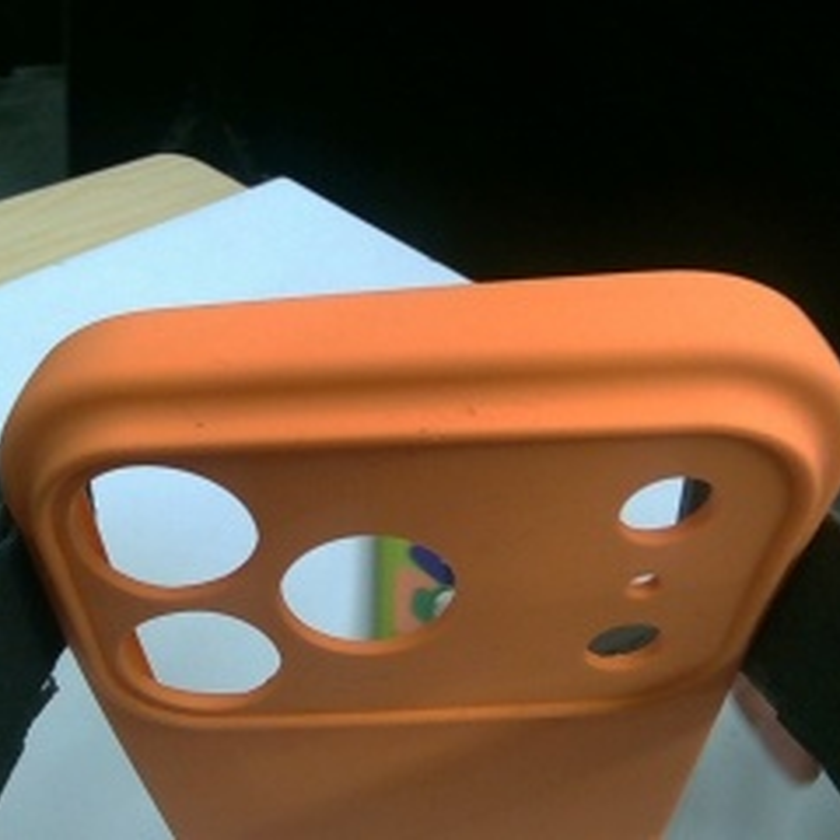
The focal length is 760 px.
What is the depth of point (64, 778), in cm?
22.0
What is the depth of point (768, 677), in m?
0.082
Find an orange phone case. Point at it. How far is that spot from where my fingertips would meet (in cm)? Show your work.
Where the fingertips would meet: pixel (382, 470), depth ≈ 11.4 cm
Orange phone case: pixel (460, 414), depth ≈ 6.1 cm
Forward = object depth − fingertip depth = 6.1 − 11.4 = -5.3 cm
Right of the fingertips ≈ 0.2 cm
Down from the fingertips ≈ -0.8 cm
Straight-line distance = √(forward² + right² + down²) = √((-5.3)² + 0.2² + (-0.8)²) = 5.4 cm
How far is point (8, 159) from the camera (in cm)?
187.2
